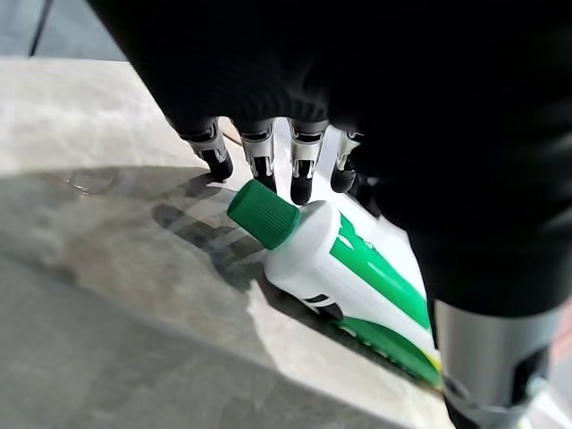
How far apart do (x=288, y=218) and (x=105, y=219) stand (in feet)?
0.246

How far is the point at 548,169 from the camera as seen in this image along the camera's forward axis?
0.047 m

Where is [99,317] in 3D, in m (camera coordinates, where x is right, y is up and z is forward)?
(-0.058, -0.026, 0.084)

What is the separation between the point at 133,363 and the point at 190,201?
77 millimetres

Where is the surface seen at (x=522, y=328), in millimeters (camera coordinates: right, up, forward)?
(53, -23, 64)

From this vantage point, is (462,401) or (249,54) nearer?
(249,54)

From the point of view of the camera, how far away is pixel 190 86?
7.1cm

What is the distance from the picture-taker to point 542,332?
2.56 inches

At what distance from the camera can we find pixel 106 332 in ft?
0.273

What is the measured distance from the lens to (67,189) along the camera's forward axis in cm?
10.1

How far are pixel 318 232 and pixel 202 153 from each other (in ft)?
0.219

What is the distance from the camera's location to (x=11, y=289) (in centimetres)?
7.4

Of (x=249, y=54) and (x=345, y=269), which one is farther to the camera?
(x=345, y=269)

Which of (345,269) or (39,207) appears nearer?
(39,207)

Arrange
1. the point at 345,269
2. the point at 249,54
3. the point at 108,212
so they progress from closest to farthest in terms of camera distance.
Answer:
the point at 249,54 < the point at 108,212 < the point at 345,269

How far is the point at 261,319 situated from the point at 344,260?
1.94 inches

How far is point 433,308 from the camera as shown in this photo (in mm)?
79

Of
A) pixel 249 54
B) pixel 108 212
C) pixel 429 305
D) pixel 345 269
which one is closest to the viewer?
pixel 249 54

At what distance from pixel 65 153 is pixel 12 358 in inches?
3.06

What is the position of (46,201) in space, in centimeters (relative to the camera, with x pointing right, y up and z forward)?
(-8.2, 1.0, 9.4)

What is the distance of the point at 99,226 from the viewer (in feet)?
0.330

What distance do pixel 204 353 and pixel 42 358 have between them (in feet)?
0.148

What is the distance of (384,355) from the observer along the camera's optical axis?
17.7 cm
